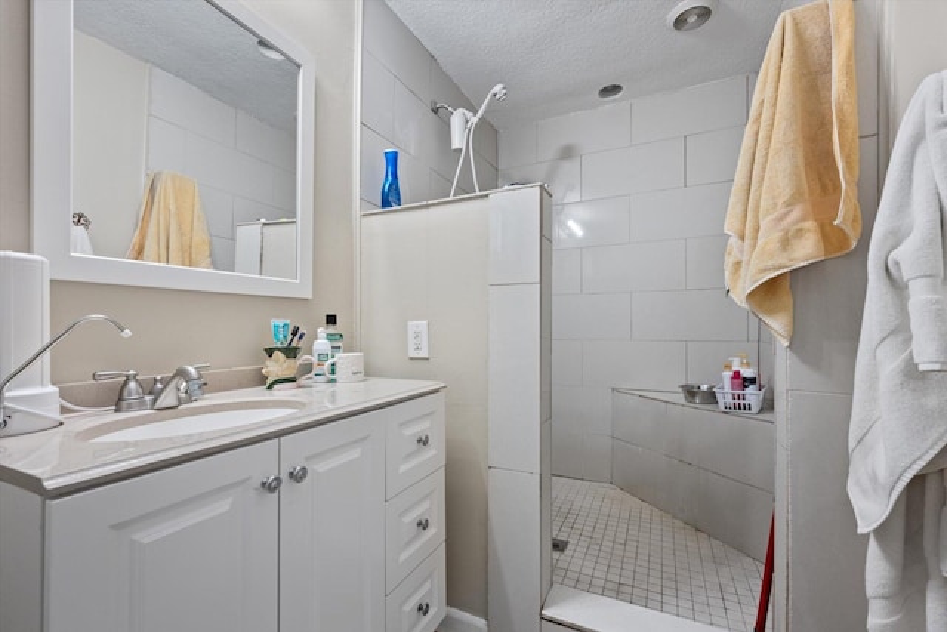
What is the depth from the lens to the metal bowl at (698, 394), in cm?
212.7
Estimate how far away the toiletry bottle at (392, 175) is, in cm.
158.9
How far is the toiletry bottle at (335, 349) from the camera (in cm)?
130.6
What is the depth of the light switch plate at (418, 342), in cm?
142.3
